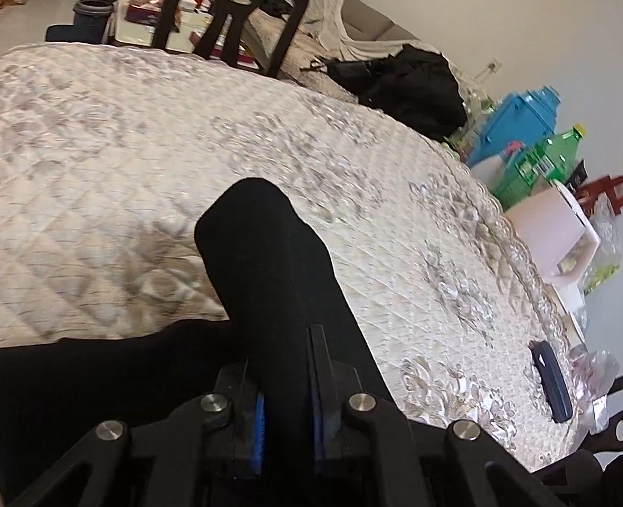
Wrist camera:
Input: Give the depth of the dark phone seen at column 551, row 389 relative to the camera.
Output: 417 millimeters
Input: how far behind the pink box seen at column 555, row 231, depth-wise, is the black bag seen at column 408, row 86?
Output: 892 millimeters
Input: Do you think the black pants seen at column 274, row 264 or the black chair seen at column 235, row 8 is closer to the camera?
Output: The black pants
Input: Estimate, in the real 3D scene, the distance from the black chair seen at column 235, row 8 to the quilted bed seen at column 96, row 175.
Output: 722 millimeters
